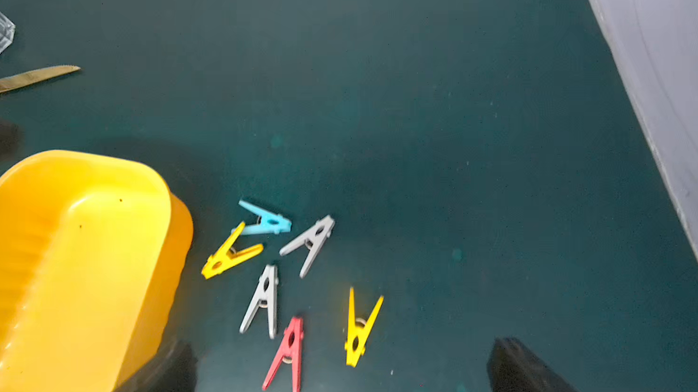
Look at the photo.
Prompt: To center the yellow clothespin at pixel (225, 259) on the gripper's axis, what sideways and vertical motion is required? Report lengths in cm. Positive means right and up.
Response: [-10.6, -10.8]

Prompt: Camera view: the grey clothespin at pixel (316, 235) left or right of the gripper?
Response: left

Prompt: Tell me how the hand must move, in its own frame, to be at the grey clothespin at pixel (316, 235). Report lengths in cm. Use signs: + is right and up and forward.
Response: [-1.8, -9.1, 19.2]

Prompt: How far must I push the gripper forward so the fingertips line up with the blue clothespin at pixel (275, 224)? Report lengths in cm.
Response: 20.4

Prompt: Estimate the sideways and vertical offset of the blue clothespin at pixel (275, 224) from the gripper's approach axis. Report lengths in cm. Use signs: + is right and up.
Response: [-5.9, -8.6]

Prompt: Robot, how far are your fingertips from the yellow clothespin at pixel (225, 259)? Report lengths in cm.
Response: 23.5

